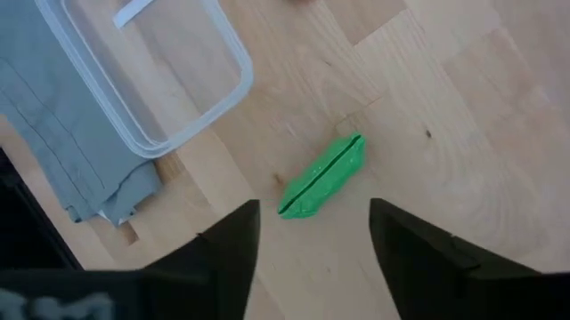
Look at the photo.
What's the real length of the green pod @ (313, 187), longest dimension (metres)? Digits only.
0.090
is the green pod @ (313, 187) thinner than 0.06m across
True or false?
true
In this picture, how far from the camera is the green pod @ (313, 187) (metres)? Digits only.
0.228
